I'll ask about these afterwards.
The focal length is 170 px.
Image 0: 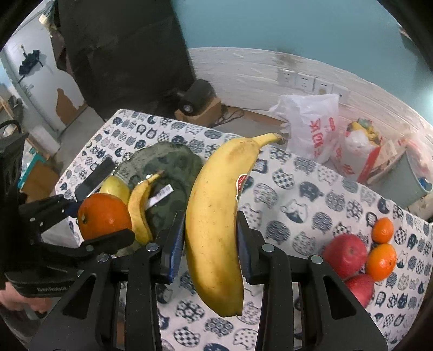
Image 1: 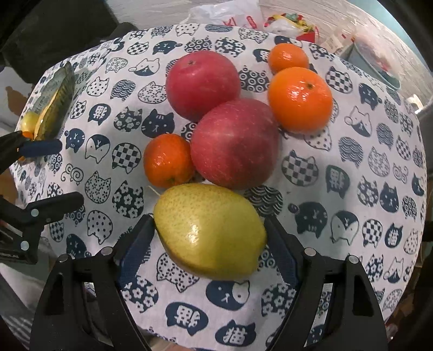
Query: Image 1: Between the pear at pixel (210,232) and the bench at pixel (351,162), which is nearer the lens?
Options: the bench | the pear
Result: the pear
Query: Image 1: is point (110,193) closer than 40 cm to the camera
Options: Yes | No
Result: Yes
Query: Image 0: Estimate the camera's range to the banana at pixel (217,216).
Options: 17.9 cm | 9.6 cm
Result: 9.6 cm
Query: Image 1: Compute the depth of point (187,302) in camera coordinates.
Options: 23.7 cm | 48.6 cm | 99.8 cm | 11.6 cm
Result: 11.6 cm
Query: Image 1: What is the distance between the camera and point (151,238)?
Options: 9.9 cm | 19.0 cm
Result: 9.9 cm
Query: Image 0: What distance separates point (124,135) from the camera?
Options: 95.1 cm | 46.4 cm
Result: 46.4 cm
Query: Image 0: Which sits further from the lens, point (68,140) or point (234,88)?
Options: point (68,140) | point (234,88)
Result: point (68,140)
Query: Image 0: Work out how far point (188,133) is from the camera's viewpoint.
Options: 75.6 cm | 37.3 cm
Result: 37.3 cm
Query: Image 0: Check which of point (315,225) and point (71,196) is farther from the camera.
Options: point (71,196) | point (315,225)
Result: point (71,196)
